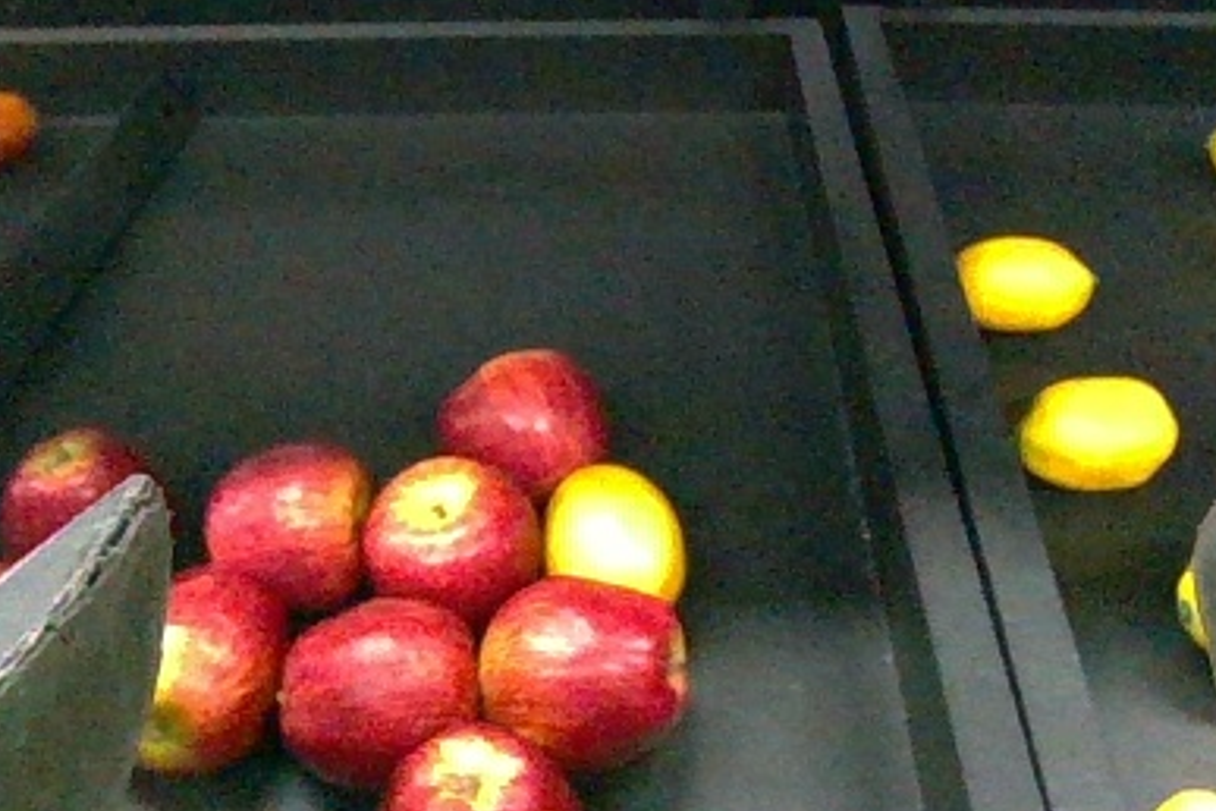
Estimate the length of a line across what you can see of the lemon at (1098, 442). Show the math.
Actual size ≈ 5.6 cm
Opposite edges: (1098, 378), (1098, 488)
Size in pixels = 488 - 378 = 110 px
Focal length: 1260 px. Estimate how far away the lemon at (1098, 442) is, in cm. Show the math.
Depth = focal length · actual size / size in pixels = 1260 · 5.6 / 110 = 64.1 cm
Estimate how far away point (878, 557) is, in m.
0.601
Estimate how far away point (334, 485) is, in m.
0.585
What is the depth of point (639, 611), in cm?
51.1
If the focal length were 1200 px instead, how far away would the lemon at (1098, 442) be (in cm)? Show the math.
Depth = focal length · actual size / size in pixels = 1200 · 5.6 / 110 = 61.1 cm
